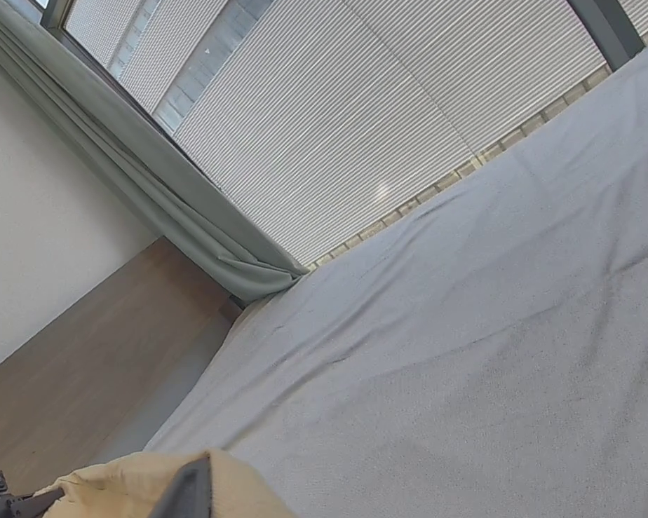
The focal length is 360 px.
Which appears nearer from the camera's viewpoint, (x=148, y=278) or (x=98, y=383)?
(x=98, y=383)

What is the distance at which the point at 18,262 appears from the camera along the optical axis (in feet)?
3.006

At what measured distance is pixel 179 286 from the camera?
4.407ft

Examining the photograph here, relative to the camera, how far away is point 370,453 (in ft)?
1.456

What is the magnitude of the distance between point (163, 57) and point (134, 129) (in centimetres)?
30.5

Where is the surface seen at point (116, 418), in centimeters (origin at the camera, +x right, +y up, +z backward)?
(-60.6, -49.3, -91.8)

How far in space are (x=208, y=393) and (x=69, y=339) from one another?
480mm

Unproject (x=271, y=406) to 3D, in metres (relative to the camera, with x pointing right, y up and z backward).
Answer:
(-0.094, -0.295, -0.694)

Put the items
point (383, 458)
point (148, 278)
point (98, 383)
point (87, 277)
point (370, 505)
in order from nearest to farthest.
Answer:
1. point (370, 505)
2. point (383, 458)
3. point (98, 383)
4. point (87, 277)
5. point (148, 278)

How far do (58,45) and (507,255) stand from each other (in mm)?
1679

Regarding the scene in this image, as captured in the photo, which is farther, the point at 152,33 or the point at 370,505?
the point at 152,33

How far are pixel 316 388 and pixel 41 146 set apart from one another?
1.418m

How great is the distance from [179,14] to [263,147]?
58.4cm

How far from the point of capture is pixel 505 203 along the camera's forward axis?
2.481ft

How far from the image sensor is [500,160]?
0.953 metres

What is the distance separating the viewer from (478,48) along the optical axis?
0.987 metres

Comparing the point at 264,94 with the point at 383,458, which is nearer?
the point at 383,458

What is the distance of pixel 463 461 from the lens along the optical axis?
34.9cm

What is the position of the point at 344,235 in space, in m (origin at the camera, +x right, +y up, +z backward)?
(0.077, 0.084, -1.360)

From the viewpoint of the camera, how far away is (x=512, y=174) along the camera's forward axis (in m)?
0.842

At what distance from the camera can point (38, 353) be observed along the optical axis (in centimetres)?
83.1

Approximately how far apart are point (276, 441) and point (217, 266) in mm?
869

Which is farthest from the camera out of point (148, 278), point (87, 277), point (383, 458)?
point (148, 278)
